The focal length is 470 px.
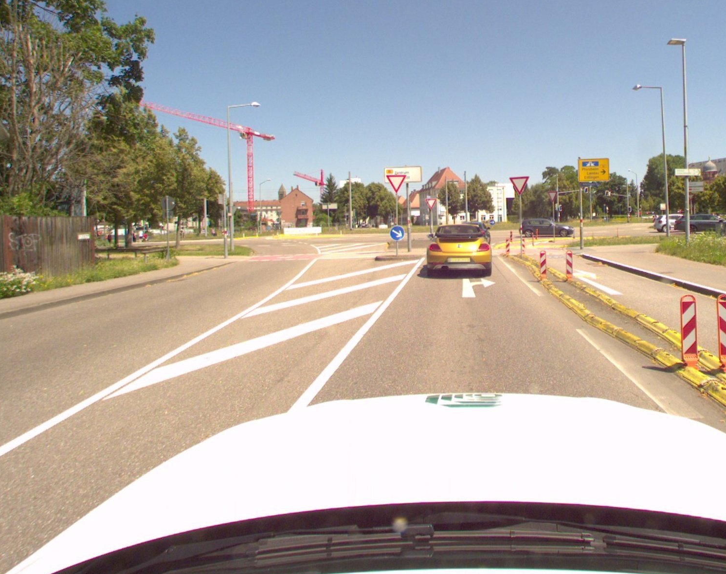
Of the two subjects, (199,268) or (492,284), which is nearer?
(492,284)

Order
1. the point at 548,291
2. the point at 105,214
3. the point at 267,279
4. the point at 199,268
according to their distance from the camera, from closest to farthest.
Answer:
the point at 548,291, the point at 267,279, the point at 199,268, the point at 105,214

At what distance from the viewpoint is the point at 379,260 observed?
1878cm

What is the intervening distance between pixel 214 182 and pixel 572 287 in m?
31.7

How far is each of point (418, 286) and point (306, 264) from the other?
31.4ft

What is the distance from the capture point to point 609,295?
876 centimetres

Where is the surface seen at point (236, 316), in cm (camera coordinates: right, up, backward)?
(-209, -45, -907)

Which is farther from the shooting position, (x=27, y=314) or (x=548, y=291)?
(x=27, y=314)

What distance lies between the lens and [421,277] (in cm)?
1288

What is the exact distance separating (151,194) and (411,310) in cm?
3286

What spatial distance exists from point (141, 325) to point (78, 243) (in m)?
10.0

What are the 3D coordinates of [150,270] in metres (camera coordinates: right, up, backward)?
(-7.70, 0.75, -19.91)

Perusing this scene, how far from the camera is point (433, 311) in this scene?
8024mm

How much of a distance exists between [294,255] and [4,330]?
692 inches

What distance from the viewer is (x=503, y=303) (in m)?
8.44

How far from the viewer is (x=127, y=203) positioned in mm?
41168

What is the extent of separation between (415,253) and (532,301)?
13.2m

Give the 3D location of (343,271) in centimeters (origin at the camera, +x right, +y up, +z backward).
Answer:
(-47, 53, -1569)

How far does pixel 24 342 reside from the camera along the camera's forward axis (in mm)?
8281

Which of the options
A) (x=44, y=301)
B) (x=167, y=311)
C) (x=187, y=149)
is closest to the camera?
(x=167, y=311)

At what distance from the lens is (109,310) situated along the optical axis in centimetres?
1118

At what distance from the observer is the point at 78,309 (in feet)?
38.1

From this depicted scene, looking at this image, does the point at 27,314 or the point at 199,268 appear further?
the point at 199,268
